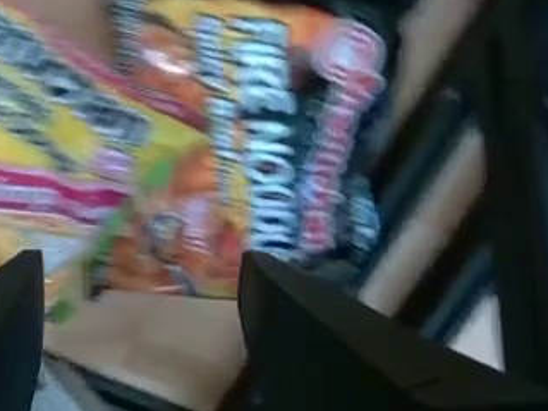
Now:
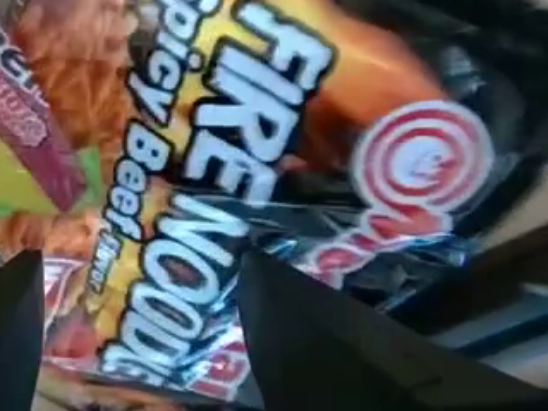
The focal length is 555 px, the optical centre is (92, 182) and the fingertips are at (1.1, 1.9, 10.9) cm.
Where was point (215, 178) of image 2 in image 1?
[265, 108]
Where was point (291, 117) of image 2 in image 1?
[284, 61]
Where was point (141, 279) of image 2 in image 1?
[250, 184]
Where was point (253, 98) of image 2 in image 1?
[261, 60]
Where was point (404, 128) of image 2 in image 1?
[333, 42]
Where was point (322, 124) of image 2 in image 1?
[299, 58]
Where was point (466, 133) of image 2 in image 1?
[361, 32]
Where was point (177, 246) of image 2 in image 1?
[261, 154]
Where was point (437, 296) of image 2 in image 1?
[400, 131]
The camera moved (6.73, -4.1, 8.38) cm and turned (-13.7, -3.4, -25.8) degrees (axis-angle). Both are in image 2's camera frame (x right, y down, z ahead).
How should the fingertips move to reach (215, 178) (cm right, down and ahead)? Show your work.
Same point in image 1: (265, 108)
Lens distortion: small
With the camera's turn undone = (265, 108) rotated by (13.7, 3.4, 25.8) degrees = (356, 66)
Shift in x = 356 - 215 = 141 px
Pixels from centre = 356 - 92 = 264 px
Depth = (focal length × move right - pixels from centre × move ahead) / shift = (555 × 6.73 - 264 × 8.38) / 141 = (3735.15 - 2212.32) / 141 = 1522.83 / 141 = 10.8 cm
Right of the camera = (x - centre x) × depth / focal length = (215 - 92) × 10.8 / 555 = 2.4 cm
Down from the camera = (y - centre y) × depth / focal length = (178 - 182) × 10.8 / 555 = -0.1 cm
Offset = (right, down, depth) - fingertips = (2.4, -0.1, 10.8) - (1.1, 1.9, 10.9) = (1.3, -2.0, -0.1) cm
Between the fingers? no
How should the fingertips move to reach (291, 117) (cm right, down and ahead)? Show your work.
Same point in image 1: (284, 61)
Lens distortion: small
With the camera's turn undone = (284, 61) rotated by (13.7, 3.4, 25.8) degrees = (403, 28)
Shift in x = 403 - 291 = 112 px
Pixels from centre = 403 - 92 = 311 px
Depth = (focal length × move right - pixels from centre × move ahead) / shift = (555 × 6.73 - 311 × 8.38) / 112 = (3735.15 - 2606.18) / 112 = 1128.97 / 112 = 10.1 cm
Right of the camera = (x - centre x) × depth / focal length = (291 - 92) × 10.1 / 555 = 3.6 cm
Down from the camera = (y - centre y) × depth / focal length = (117 - 182) × 10.1 / 555 = -1.2 cm
Offset = (right, down, depth) - fingertips = (3.6, -1.2, 10.1) - (1.1, 1.9, 10.9) = (2.5, -3.1, -0.8) cm
Between the fingers? no
